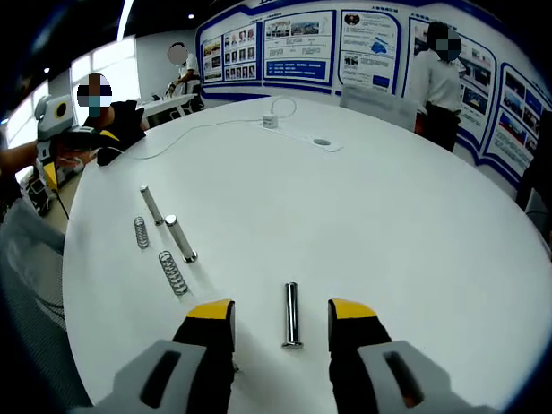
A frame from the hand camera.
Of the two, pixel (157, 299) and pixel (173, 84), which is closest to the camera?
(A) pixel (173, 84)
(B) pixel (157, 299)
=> B
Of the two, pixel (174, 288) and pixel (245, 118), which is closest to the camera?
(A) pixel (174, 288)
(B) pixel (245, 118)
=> A
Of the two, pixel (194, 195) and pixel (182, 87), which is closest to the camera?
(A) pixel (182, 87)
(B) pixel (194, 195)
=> B
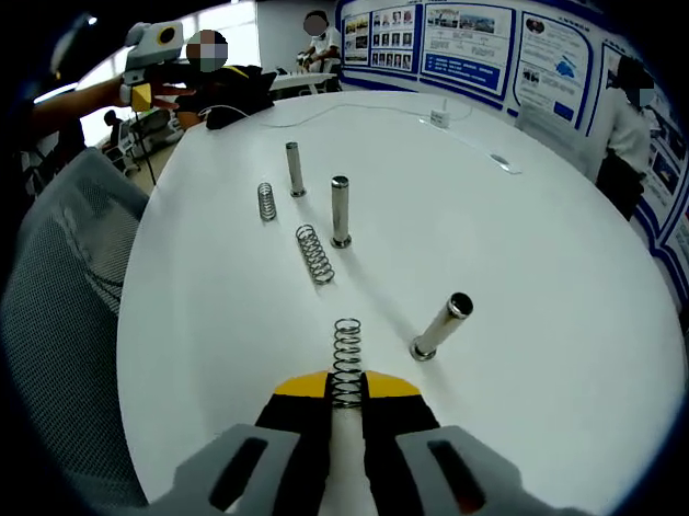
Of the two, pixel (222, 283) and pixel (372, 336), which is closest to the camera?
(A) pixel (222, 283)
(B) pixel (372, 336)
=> B
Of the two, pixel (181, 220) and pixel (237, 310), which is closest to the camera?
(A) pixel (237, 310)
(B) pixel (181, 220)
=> A
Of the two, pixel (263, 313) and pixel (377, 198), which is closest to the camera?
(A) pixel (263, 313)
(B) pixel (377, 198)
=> A
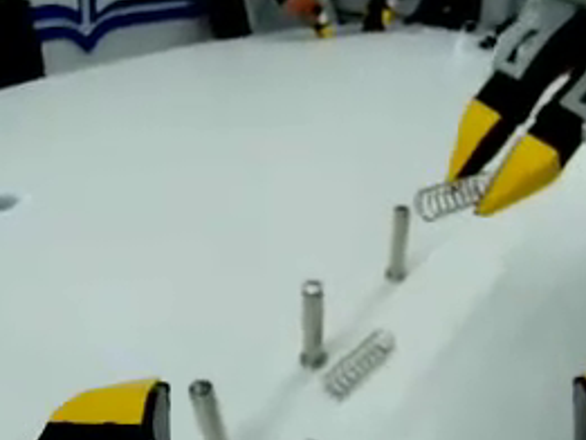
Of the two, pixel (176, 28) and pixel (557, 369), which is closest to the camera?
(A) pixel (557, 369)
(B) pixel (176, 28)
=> A
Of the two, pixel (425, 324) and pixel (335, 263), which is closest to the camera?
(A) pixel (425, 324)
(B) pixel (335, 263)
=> A
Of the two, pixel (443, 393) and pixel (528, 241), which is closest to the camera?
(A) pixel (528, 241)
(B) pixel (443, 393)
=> B
